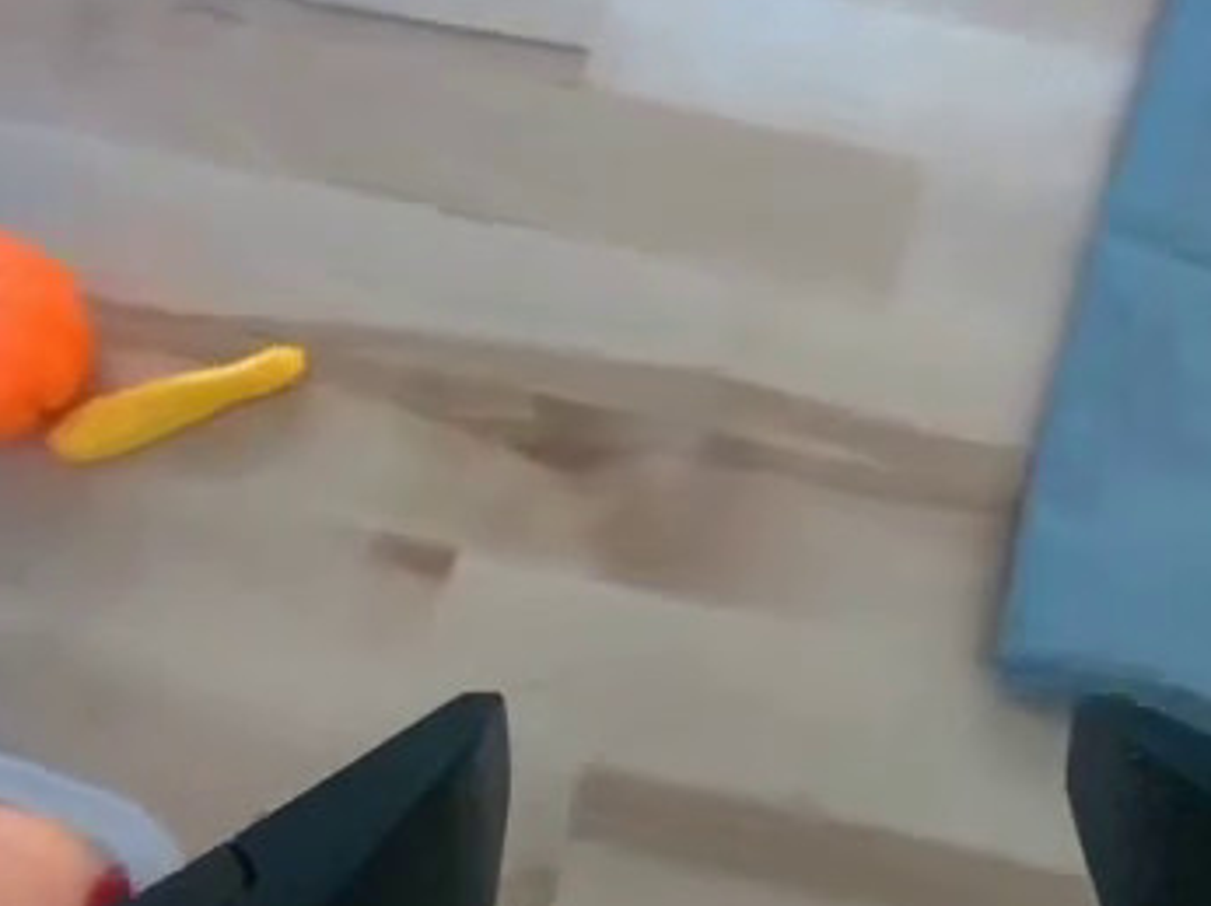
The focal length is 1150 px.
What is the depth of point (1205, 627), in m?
0.271
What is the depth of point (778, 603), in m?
0.286
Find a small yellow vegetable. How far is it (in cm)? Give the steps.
Location: (152, 411)
Edge pixels: (49, 443), (302, 370)
Apparent span = √((302 − 49)² + (443 − 370)²) = 263 px
True span ≈ 6.4 cm
Depth = focal length × true span / apparent span = 1150 × 6.4 / 263 = 28.0 cm
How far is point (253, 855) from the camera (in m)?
0.071
